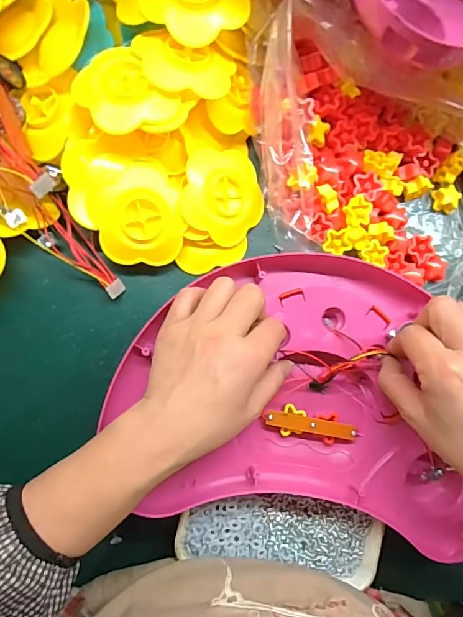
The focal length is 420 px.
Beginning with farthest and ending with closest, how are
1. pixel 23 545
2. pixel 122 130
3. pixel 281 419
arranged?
1. pixel 281 419
2. pixel 122 130
3. pixel 23 545

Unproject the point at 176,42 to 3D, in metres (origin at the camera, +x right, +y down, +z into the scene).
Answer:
(-0.042, -0.201, 0.330)

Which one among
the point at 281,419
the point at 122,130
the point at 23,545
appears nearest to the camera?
the point at 23,545

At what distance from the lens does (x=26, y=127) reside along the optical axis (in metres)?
0.351

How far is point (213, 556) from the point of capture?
336 mm

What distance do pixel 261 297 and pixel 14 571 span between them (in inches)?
9.29

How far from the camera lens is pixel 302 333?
0.356 metres

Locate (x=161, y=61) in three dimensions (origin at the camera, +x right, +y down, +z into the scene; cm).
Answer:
(-5.2, -18.3, 32.2)

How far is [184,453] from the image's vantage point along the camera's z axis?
0.274 m

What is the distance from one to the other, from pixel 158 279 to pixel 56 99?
0.548 ft

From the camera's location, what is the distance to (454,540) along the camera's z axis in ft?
1.156

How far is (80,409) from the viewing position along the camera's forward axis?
1.173ft

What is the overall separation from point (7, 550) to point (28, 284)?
20.5 cm

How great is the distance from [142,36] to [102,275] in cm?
18.7

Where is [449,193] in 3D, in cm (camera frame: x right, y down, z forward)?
(20.7, -10.9, 41.0)

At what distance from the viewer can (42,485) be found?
27.2 centimetres

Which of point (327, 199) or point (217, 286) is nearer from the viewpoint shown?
point (217, 286)

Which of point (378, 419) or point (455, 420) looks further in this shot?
point (378, 419)

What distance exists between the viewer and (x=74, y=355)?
0.361m

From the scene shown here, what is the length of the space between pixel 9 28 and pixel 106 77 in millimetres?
111

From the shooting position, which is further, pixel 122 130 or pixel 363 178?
pixel 363 178

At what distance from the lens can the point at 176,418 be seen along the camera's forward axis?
0.276m

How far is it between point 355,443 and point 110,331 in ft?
0.773
